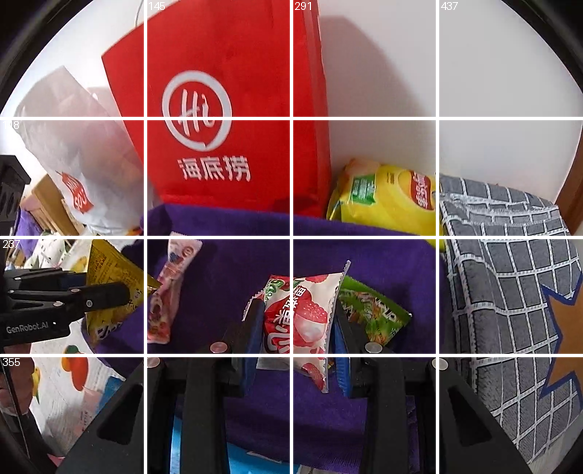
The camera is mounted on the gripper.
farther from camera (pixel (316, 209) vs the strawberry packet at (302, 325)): Pixel (316, 209)
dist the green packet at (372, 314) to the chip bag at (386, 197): 13.3cm
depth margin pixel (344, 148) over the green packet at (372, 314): 12.2cm
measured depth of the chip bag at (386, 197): 22.4cm
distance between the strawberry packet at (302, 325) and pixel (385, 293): 12.0cm
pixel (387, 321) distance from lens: 15.4cm
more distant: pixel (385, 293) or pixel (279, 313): Pixel (385, 293)
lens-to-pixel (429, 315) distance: 14.9cm
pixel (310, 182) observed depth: 19.8cm
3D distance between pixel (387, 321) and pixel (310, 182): 13.6cm
